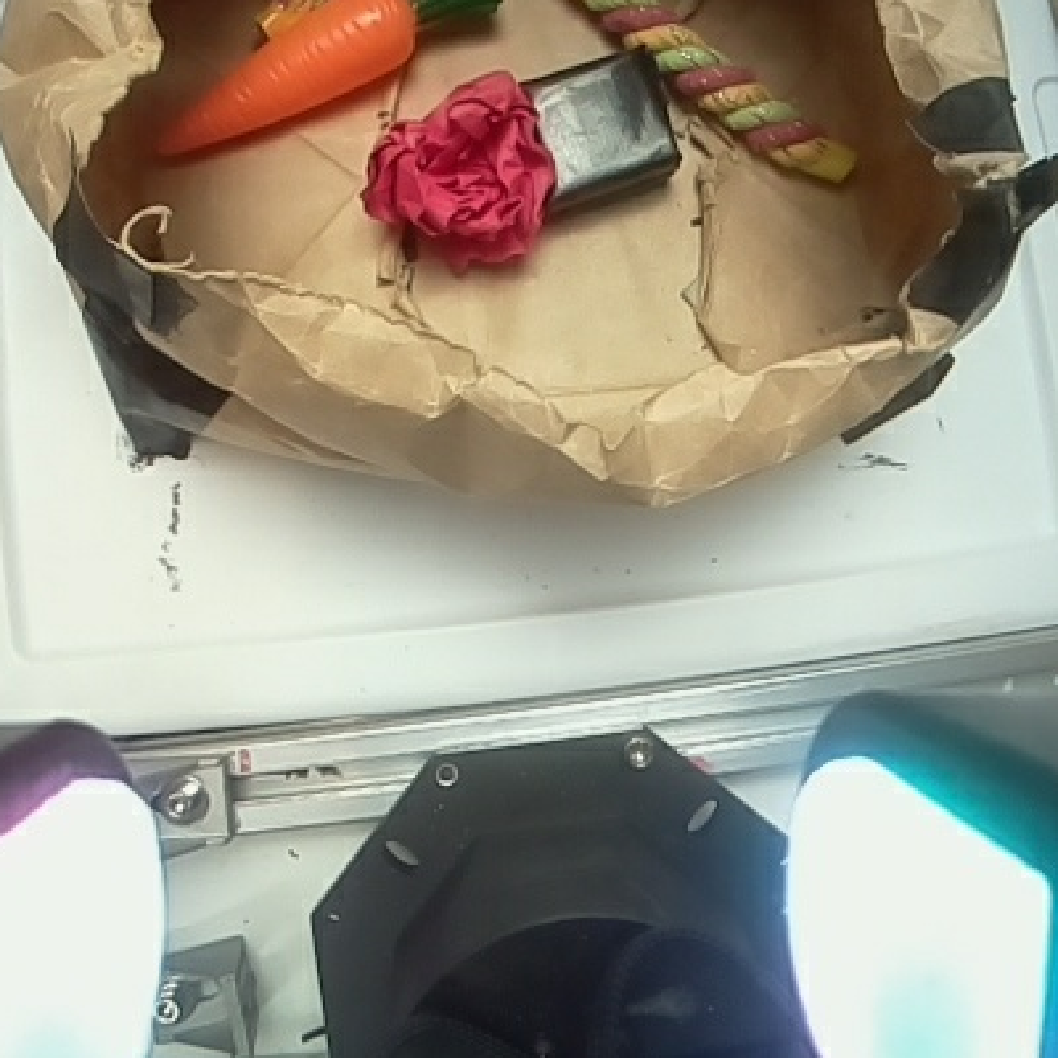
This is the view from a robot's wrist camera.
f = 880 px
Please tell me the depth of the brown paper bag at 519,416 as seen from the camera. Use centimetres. Around 18.2 centimetres.
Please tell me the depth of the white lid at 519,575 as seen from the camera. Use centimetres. Around 28.2 centimetres.
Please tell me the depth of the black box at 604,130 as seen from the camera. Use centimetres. Around 27.9 centimetres.
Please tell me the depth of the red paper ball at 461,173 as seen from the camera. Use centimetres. Around 26.4 centimetres.
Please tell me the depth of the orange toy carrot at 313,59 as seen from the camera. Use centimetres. Around 28.4 centimetres.
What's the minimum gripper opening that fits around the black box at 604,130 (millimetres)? Around 41 millimetres.
